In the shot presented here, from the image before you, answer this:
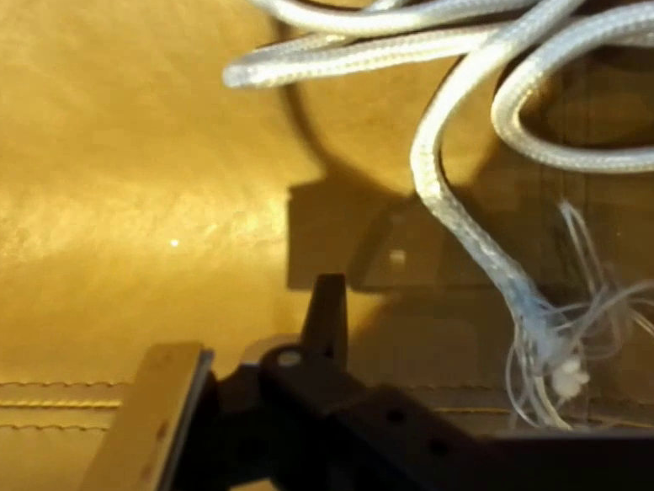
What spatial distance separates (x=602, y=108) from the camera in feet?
0.486

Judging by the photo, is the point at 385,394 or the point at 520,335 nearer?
the point at 385,394

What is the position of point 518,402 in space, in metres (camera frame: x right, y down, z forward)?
(0.055, 0.046, 0.175)

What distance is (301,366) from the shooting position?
11.3 cm

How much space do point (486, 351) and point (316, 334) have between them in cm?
7.0

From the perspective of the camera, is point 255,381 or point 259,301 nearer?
point 255,381

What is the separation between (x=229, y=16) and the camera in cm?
16.7

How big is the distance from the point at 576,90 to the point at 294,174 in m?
0.080

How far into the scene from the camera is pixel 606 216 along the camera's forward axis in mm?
159

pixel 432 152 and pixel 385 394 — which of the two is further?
pixel 432 152

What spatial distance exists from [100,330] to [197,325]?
0.100ft

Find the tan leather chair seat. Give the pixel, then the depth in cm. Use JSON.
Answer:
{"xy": [62, 140], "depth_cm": 19.3}

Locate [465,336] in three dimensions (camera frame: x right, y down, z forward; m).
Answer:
(0.041, 0.027, 0.178)

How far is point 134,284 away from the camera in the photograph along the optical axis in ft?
0.649

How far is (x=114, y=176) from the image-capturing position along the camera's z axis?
0.631 ft

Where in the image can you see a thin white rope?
(449, 206)

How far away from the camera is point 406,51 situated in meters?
0.153

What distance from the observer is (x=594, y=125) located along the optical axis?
0.150m
